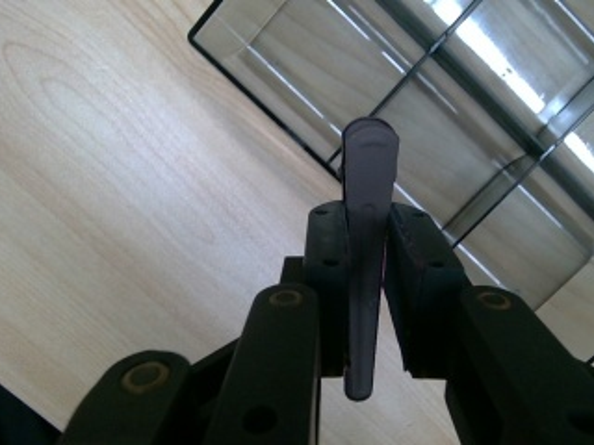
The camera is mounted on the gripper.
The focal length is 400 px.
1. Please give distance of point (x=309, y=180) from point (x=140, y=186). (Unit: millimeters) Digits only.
78
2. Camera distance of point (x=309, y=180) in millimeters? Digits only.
182
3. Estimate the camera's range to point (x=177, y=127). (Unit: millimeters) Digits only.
185
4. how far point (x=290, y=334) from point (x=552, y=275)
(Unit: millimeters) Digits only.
165
